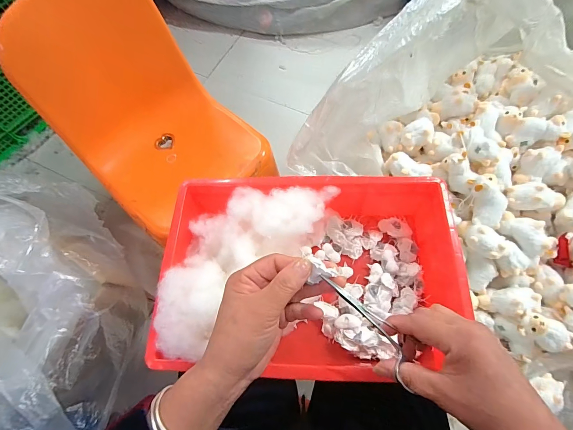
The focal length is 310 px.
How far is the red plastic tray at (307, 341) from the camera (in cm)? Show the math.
Endpoints: (160, 274), (466, 274)
Physical size ≈ 40.9 cm
Size in the image = 466 - 160 = 306 px
Depth = focal length × physical size / size in the image = 310 × 40.9 / 306 = 41.4 cm
